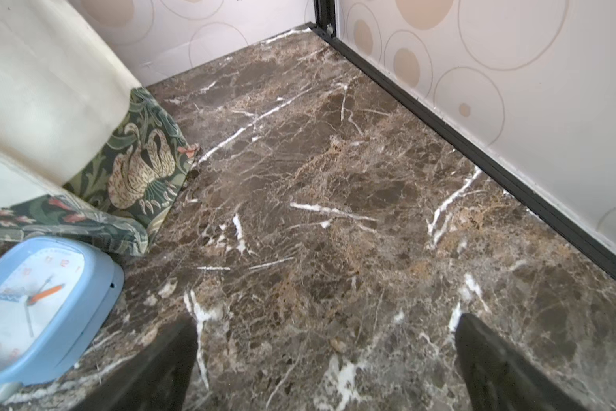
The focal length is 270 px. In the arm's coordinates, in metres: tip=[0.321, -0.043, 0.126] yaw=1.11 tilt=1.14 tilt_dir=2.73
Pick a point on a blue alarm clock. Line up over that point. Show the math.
Blue alarm clock: at (28, 317)
Spot straight below the gripper: (344, 367)
Gap right in the picture ≈ -0.224 m
Gap up in the picture ≈ 0.025 m
Picture right, in the arm's axes = (cos(yaw), sin(yaw)) = (cos(1.11), sin(1.11)) = (0.445, 0.896)
Picture up, in the arm's axes = (-sin(yaw), cos(yaw)) = (-0.896, 0.445)
Move = gap right × picture right + gap up × picture up = -0.224 × (0.445, 0.896) + 0.025 × (-0.896, 0.445) = (-0.122, -0.190) m
Target = tip + move = (0.321, -0.043) + (-0.122, -0.190) = (0.199, -0.233) m
Length of the move = √((-0.122)² + (-0.190)²) = 0.226 m
Already lined up (within 0.02 m)? 0.226 ≥ 0.02, so no
